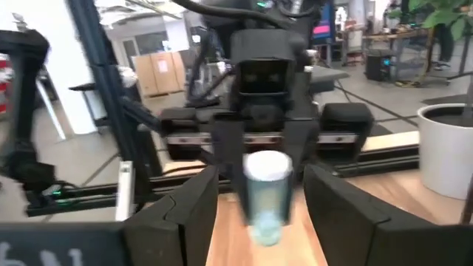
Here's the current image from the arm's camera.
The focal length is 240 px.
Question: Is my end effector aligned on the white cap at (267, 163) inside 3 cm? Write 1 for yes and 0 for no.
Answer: 1

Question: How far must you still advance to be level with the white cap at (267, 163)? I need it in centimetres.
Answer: 3.7 cm

